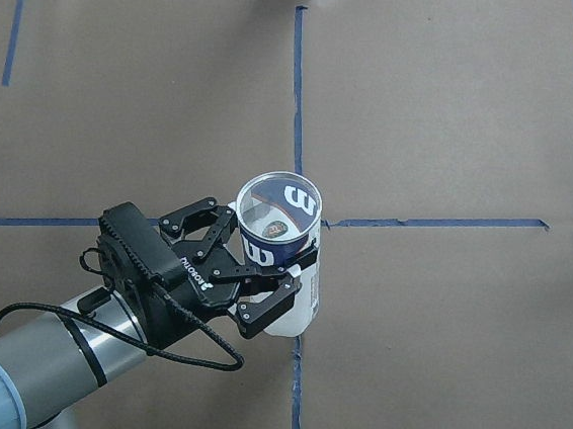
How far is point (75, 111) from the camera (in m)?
0.951
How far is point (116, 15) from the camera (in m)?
1.017
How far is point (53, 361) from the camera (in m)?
0.543
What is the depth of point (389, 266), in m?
0.879
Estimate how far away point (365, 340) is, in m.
0.843
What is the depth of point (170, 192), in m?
0.910
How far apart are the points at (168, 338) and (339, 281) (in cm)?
31.0
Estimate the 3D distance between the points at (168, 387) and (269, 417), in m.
0.124
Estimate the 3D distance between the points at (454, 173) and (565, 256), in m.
0.177
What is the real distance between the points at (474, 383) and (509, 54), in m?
0.482
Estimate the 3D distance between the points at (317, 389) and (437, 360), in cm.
14.5
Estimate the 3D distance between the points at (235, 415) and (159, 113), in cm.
42.1
